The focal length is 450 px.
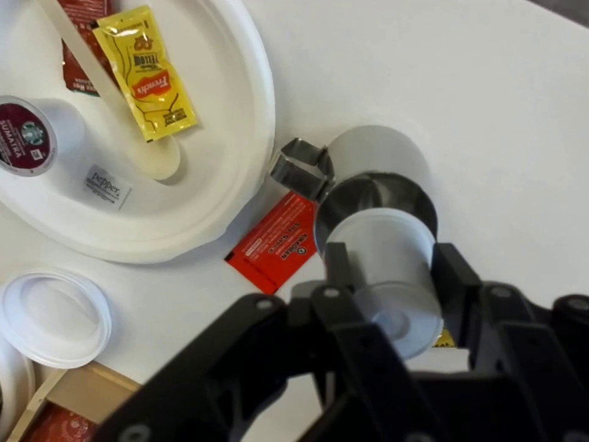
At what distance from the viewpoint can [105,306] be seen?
0.379 meters

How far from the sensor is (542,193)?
0.305 m

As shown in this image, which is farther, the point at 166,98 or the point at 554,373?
the point at 166,98

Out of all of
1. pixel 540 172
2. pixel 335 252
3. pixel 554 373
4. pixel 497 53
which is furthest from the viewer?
pixel 540 172

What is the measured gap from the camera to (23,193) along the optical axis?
0.334 meters

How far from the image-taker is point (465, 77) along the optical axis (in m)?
0.281

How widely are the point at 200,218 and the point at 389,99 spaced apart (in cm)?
15.4

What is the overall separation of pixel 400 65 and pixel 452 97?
0.040 meters

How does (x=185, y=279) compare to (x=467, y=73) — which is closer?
(x=467, y=73)

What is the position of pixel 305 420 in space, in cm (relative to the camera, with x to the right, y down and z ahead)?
(1.1, 18.6, 41.9)

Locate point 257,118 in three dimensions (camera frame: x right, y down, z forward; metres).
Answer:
(-0.023, -0.065, 0.285)

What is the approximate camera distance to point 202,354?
0.328 ft

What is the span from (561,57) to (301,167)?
0.177 meters

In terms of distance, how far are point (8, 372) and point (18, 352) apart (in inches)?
0.67

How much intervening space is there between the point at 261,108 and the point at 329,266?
0.163 meters

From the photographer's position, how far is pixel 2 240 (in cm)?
37.4

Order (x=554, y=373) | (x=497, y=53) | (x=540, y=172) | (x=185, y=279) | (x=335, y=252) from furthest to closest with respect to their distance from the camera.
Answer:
(x=185, y=279) → (x=540, y=172) → (x=497, y=53) → (x=335, y=252) → (x=554, y=373)

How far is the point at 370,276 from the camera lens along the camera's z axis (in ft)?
0.492

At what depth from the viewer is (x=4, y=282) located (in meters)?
0.390

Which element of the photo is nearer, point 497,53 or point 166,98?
point 497,53

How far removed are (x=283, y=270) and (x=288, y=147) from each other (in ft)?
0.394

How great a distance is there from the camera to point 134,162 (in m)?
0.324

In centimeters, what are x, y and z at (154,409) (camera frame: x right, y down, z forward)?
(-2.6, 3.5, 8.5)
